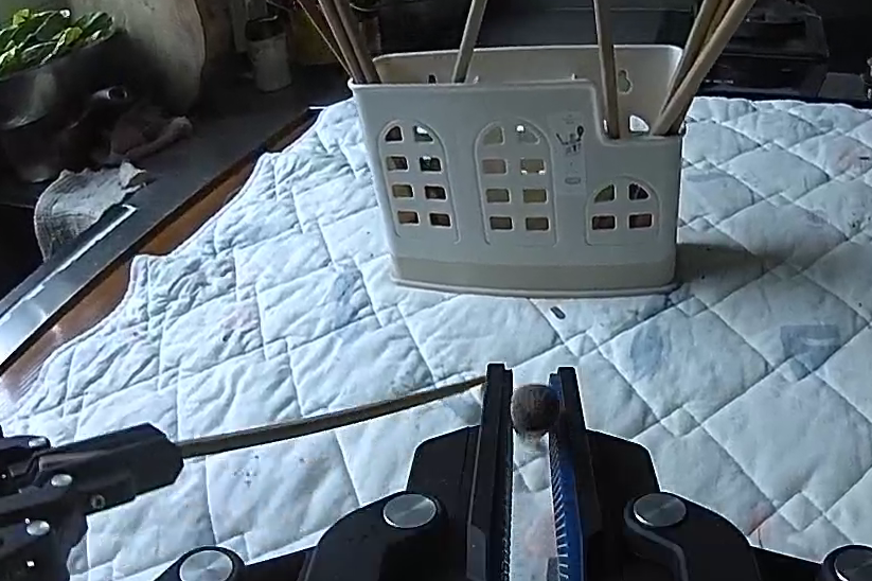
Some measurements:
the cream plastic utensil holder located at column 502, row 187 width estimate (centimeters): 18.6
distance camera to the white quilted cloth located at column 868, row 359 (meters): 0.331
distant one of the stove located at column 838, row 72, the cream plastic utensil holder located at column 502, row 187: stove
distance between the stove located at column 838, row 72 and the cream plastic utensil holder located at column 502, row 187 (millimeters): 661
